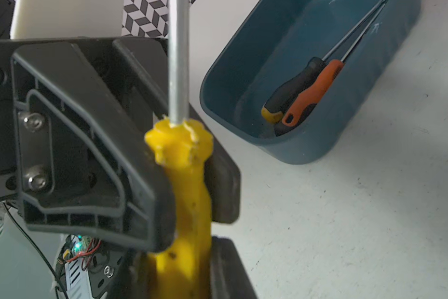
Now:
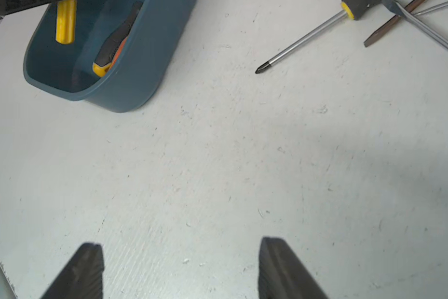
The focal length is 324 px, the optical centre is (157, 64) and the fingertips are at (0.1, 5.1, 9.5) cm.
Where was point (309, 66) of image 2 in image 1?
out of view
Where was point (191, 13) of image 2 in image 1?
[377, 81]
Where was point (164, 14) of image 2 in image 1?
[355, 82]
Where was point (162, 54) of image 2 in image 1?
[341, 119]
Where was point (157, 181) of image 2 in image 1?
[323, 246]
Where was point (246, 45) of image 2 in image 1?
out of view
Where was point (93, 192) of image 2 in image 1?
[247, 229]
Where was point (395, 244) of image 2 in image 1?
out of view
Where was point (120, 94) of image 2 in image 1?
[295, 149]
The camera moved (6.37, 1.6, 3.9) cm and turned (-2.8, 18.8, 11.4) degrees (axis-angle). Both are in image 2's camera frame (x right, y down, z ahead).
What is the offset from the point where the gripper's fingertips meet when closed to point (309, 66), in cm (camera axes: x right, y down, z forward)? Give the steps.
Match in image 1: out of view, so can't triangulate
Estimated depth ≈ 22.8 cm
Right of the camera = (x - centre x) * depth / focal length = (309 - 157) * 22.8 / 324 = 10.7 cm
Down from the camera = (y - centre y) * depth / focal length = (66 - 64) * 22.8 / 324 = 0.1 cm
From the fingertips = (right, down, depth) - fingertips = (10.7, 0.1, 22.8) - (0.1, 5.1, 9.5) = (10.6, -5.0, 13.3) cm
Between the fingers? no
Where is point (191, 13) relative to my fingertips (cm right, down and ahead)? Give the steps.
Match in image 1: (377, 81)
Lens distortion: small
Corrected for the turn = (377, 81) rotated by (2.8, -18.8, -11.4) degrees = (245, 36)
Disparity in x = 245 - 191 = 54 px
Pixels from centre = 245 - 157 = 88 px
Depth = (focal length * move right - pixels from centre * move ahead) / disparity = (324 * 6.37 - 88 * 3.9) / 54 = (2063.88 - 343.2) / 54 = 1720.68 / 54 = 31.9 cm
Right of the camera ≈ 3.4 cm
Down from the camera ≈ -4.7 cm
From the fingertips = (right, down, depth) - fingertips = (3.4, -4.7, 31.9) - (0.1, 5.1, 9.5) = (3.3, -9.8, 22.4) cm
Between the fingers? no
